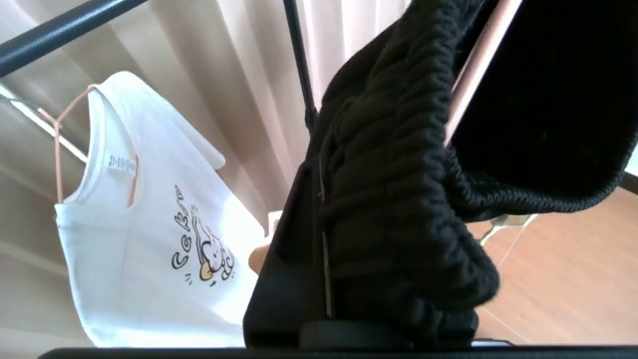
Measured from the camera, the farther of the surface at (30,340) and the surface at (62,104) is the surface at (30,340).
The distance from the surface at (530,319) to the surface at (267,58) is 125.4 cm.
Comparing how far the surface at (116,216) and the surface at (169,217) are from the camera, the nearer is the surface at (116,216).
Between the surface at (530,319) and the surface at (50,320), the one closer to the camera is the surface at (50,320).
